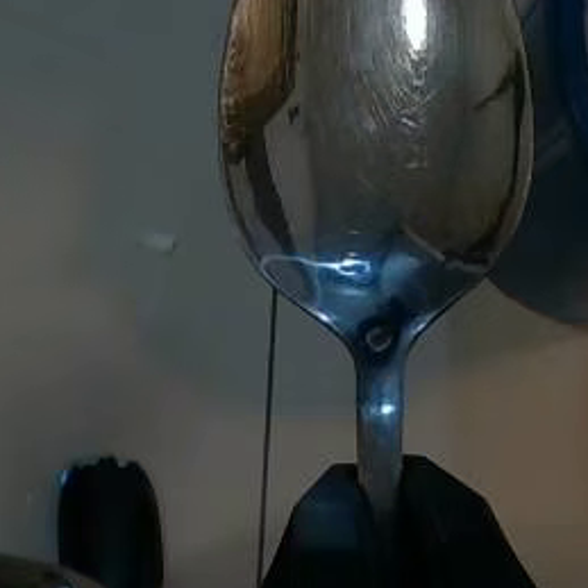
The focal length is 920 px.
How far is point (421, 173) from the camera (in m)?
0.116
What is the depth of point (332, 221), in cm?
11.7
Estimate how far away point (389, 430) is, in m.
0.109
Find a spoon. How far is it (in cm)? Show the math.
Position in the image: (378, 103)
Endpoints: (223, 182), (527, 182)
Apparent span = 527 - 223 = 304 px
True span ≈ 4.0 cm
Depth = focal length · true span / apparent span = 920 · 4.0 / 304 = 12.1 cm
